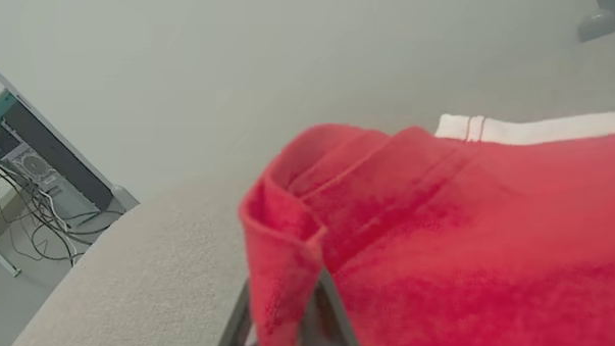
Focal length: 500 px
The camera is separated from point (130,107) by 37 inches.
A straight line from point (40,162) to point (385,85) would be 49 inches long.
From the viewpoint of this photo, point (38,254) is 70 inches away.
